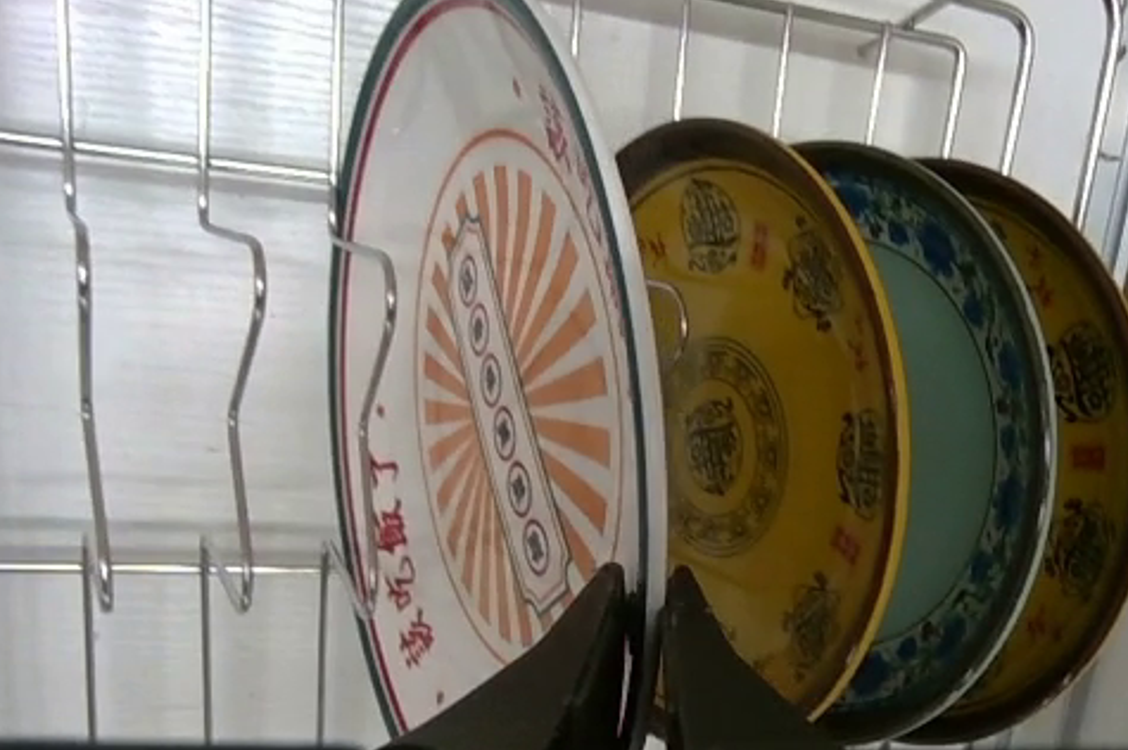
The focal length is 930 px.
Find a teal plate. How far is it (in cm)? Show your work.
Location: (972, 338)
Endpoints: (923, 170), (943, 708)
Size in the image = sqrt((943 - 923)^2 + (708 - 170)^2) = 538 px
Real size: about 11.7 cm
Distance = focal length * real size / size in the image = 930 * 11.7 / 538 = 20.2 cm
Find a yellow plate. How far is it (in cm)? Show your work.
Location: (787, 376)
Endpoints: (744, 127), (818, 716)
Size in the image = sqrt((818 - 744)^2 + (716 - 127)^2) = 594 px
Real size: about 12.5 cm
Distance = focal length * real size / size in the image = 930 * 12.5 / 594 = 19.6 cm
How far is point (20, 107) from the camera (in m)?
0.236
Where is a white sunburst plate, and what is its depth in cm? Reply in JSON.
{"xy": [518, 475], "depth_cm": 19.6}
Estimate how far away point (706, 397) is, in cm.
23.4
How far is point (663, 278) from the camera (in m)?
0.239
